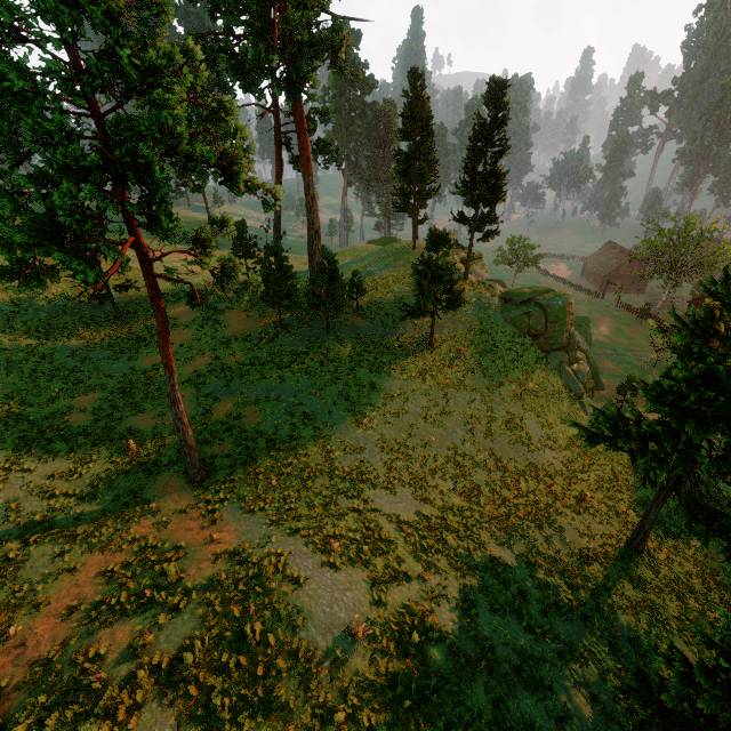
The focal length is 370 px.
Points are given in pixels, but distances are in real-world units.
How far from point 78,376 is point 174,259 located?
2442 cm

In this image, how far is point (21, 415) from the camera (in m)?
19.7

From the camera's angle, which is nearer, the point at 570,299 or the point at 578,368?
the point at 570,299

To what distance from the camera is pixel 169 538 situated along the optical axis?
14.7 meters

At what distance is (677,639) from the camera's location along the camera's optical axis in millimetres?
15594

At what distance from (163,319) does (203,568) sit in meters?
9.01

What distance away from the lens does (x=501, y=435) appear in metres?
25.0

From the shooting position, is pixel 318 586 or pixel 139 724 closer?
pixel 139 724

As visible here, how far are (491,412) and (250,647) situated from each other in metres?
20.4

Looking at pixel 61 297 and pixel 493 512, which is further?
pixel 61 297

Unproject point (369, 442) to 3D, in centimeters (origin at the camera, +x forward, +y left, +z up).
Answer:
(2073, -23, -437)

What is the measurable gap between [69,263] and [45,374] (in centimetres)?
2035

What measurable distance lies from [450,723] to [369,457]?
11.6m

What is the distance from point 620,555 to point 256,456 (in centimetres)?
1933

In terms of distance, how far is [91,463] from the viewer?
17.8 metres

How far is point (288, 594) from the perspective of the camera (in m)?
10.8

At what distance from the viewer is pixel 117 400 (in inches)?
885

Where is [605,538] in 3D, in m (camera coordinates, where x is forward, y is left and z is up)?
(19.73, -12.98, -9.34)

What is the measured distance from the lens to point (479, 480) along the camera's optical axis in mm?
21500

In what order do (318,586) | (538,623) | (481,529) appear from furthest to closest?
(481,529)
(538,623)
(318,586)

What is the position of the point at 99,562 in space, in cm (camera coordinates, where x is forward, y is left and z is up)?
(1380, 1003, -744)

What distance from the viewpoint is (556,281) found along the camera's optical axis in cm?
7788

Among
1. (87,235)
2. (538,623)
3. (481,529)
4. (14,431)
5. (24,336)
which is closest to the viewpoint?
(87,235)
